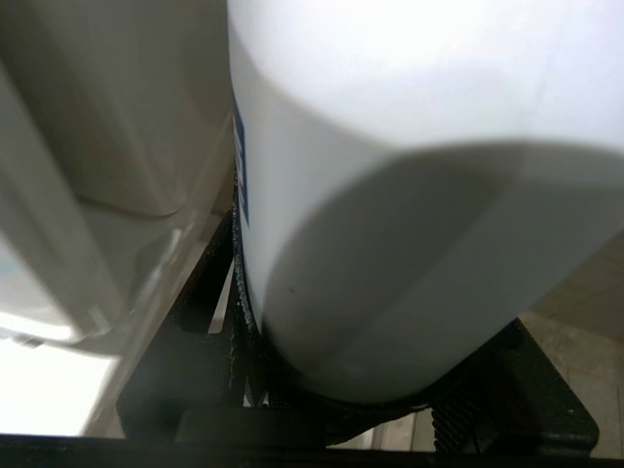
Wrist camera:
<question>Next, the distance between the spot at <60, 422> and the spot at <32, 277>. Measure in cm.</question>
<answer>12 centimetres</answer>
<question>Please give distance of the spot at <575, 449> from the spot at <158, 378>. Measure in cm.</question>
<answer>7 centimetres</answer>
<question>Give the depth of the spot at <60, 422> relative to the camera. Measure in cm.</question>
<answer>22 centimetres</answer>
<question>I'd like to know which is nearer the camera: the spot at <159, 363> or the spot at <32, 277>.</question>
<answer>the spot at <159, 363></answer>
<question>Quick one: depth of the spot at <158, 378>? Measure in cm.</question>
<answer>7 centimetres</answer>
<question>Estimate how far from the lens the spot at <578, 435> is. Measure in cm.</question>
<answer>7 centimetres</answer>
